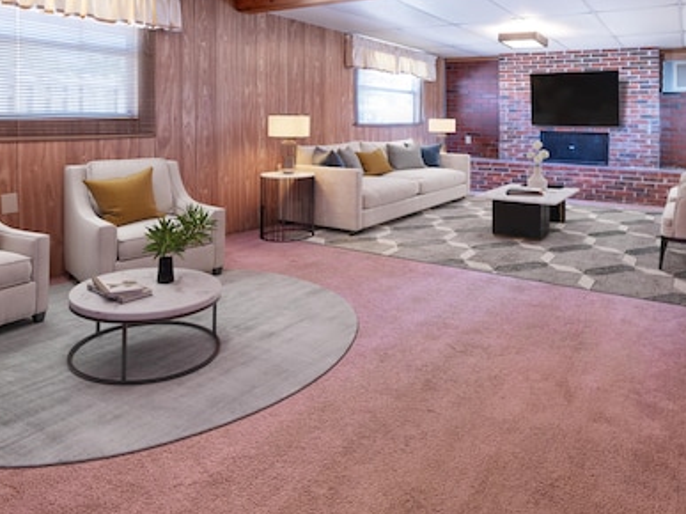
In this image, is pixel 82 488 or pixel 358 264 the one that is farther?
pixel 358 264

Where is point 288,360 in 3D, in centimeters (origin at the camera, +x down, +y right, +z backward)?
(48, -24, -288)

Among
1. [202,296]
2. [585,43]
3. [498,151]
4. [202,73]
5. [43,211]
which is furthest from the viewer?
[498,151]

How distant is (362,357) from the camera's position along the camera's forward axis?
2.89 metres

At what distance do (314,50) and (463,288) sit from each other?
4.04m

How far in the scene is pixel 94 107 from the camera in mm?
4742

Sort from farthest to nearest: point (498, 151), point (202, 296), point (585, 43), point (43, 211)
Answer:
1. point (498, 151)
2. point (585, 43)
3. point (43, 211)
4. point (202, 296)

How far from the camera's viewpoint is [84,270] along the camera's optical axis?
13.6 ft

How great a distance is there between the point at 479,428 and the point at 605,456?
454mm

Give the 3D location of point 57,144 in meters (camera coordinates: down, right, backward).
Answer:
(-0.82, -2.02, -4.54)

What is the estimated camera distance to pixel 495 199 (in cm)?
561

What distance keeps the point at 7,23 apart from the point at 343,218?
307 cm

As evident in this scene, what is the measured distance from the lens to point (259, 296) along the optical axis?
12.8 feet

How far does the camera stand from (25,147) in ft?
14.3

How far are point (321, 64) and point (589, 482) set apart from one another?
19.9 ft

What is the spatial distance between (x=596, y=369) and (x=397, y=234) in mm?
3360

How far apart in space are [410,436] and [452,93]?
867 cm

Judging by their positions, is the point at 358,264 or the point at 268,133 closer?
the point at 358,264

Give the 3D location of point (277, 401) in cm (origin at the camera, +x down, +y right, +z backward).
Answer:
(58, -25, -248)

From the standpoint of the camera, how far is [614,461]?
1.91 metres

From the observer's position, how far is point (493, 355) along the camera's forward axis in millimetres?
2845

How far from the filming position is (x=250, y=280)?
14.1 feet

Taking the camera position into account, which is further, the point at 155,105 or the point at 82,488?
the point at 155,105
